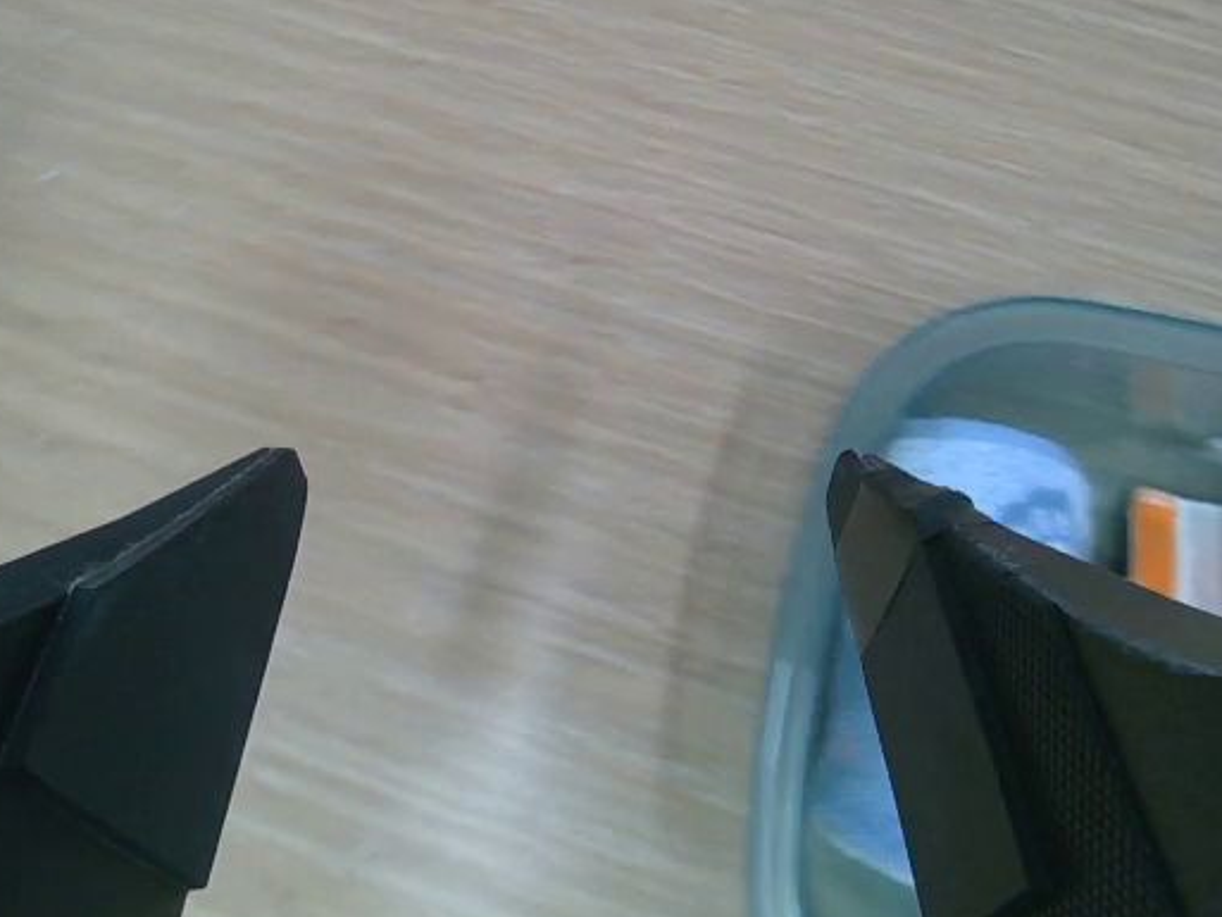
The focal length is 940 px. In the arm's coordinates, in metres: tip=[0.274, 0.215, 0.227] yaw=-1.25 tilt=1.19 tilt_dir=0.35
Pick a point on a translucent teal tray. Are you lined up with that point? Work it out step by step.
Translucent teal tray: at (1158, 401)
Going straight down, the gripper lands at: (598, 592)
Gap right in the image: about 0.208 m
Gap up in the image: about 0.069 m
Image right, in the arm's axes = (cos(yaw), sin(yaw)) = (cos(-1.25), sin(-1.25)) = (0.315, -0.949)
Image up, in the arm's axes = (-sin(yaw), cos(yaw)) = (0.949, 0.315)
Move = gap right * image right + gap up * image up = 0.208 * (0.315, -0.949) + 0.069 * (0.949, 0.315) = (0.131, -0.176) m
Target = tip + move = (0.274, 0.215) + (0.131, -0.176) = (0.405, 0.039) m
Length of the move = sqrt(0.131^2 + (-0.176)^2) = 0.219 m
Lined up (within 0.02 m)? 0.219 >= 0.02, so no
